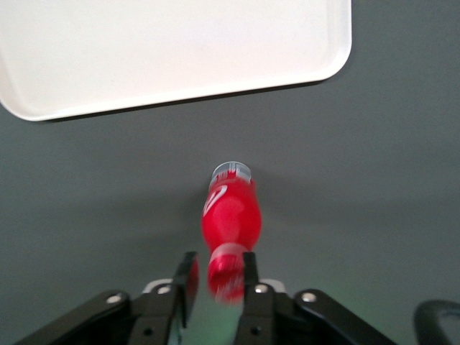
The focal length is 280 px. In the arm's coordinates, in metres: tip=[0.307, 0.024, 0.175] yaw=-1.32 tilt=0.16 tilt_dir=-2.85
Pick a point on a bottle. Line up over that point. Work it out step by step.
Bottle: pixel (231, 219)
Spot straight below the gripper: (217, 249)
Gap right in the image ≈ 0.008 m
Gap up in the image ≈ 0.000 m
Image right, in the arm's axes = (cos(yaw), sin(yaw)) = (cos(-1.32), sin(-1.32)) = (0.248, -0.969)
Image up, in the arm's axes = (-sin(yaw), cos(yaw)) = (0.969, 0.248)
Move = gap right × image right + gap up × image up = 0.008 × (0.248, -0.969) + 0.000 × (0.969, 0.248) = (0.002, -0.008) m
New position = tip + move = (0.307, 0.024) + (0.002, -0.008) = (0.309, 0.016) m
Distance to move = √(0.002² + (-0.008)²) = 0.008 m
Lined up before the move (within 0.02 m)? 0.008 < 0.02, so yes
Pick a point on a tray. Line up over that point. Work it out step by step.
Tray: pixel (82, 57)
Spot straight below the gripper: (217, 249)
Gap right in the image ≈ -0.148 m
Gap up in the image ≈ 0.132 m
Image right, in the arm's axes = (cos(yaw), sin(yaw)) = (cos(-1.32), sin(-1.32)) = (0.248, -0.969)
Image up, in the arm's axes = (-sin(yaw), cos(yaw)) = (0.969, 0.248)
Move = gap right × image right + gap up × image up = -0.148 × (0.248, -0.969) + 0.132 × (0.969, 0.248) = (0.091, 0.176) m
New position = tip + move = (0.307, 0.024) + (0.091, 0.176) = (0.398, 0.200) m
Distance to move = √(0.091² + 0.176²) = 0.198 m
Lined up before the move (within 0.02 m)? 0.198 ≥ 0.02, so no
